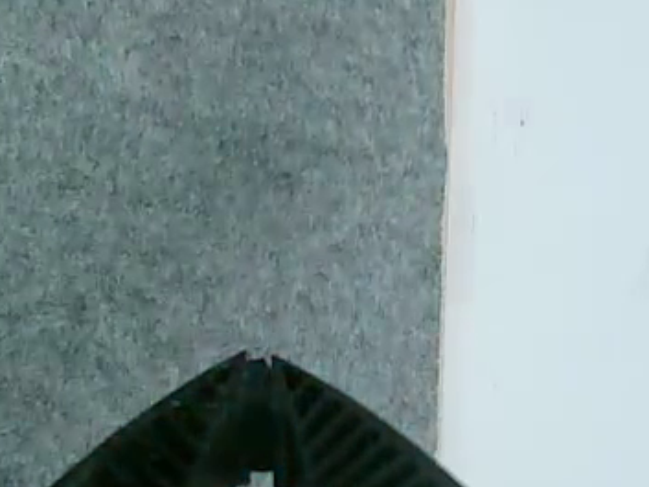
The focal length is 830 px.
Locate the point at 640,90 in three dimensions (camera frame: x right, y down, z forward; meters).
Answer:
(0.134, -0.065, 0.367)

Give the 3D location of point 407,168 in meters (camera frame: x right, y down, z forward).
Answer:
(0.041, -0.037, 0.414)

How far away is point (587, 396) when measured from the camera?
377mm

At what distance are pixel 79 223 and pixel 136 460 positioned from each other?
20.4cm

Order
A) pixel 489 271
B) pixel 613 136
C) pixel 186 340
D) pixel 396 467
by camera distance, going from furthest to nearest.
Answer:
pixel 489 271 → pixel 613 136 → pixel 186 340 → pixel 396 467

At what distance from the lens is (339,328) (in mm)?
385

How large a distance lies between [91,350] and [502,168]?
0.222 m

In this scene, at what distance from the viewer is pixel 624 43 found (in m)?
0.374

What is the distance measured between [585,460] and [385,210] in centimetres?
14.6

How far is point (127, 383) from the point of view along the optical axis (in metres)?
0.309

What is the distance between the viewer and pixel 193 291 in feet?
1.085

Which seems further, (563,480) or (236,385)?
(563,480)

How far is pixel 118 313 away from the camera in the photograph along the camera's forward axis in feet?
1.010

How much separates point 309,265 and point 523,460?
14.1 centimetres

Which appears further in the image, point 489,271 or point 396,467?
point 489,271

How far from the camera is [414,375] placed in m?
0.419

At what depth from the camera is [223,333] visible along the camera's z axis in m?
0.340

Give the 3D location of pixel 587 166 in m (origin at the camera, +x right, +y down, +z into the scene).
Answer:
(0.118, -0.034, 0.384)

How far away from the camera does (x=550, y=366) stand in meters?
0.391

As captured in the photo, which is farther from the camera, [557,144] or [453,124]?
[453,124]

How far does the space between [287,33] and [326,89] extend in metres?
0.030

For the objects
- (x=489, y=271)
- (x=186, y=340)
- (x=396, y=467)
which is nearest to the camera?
(x=396, y=467)

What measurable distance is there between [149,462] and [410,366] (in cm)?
31.9
